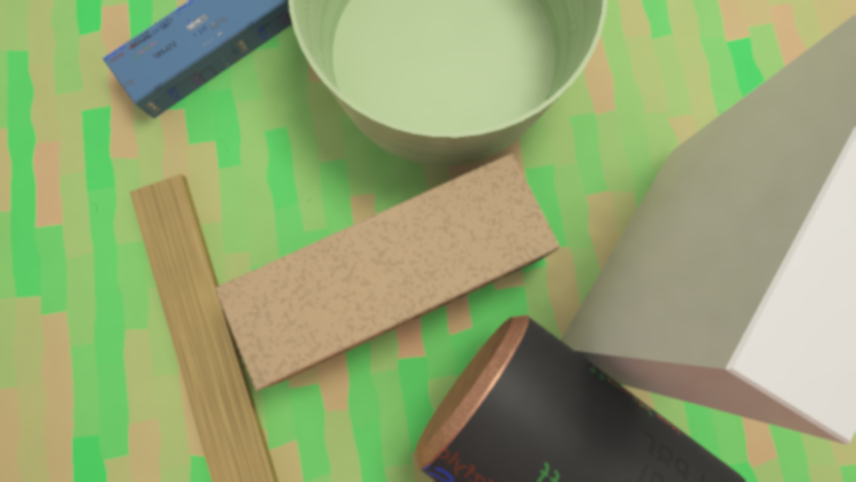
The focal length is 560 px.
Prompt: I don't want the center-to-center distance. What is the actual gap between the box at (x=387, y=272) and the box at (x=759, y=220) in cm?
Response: 2.7

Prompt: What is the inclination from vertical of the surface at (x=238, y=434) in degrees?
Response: 90

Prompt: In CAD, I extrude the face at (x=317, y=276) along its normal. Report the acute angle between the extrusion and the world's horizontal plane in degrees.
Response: 90

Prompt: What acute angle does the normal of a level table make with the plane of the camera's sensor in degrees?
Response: 81

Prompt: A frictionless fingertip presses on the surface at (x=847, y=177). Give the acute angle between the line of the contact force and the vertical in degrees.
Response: 0

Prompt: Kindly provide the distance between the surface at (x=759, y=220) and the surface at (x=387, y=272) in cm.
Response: 13.7

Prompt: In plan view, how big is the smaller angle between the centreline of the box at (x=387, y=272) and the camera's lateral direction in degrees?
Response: 25

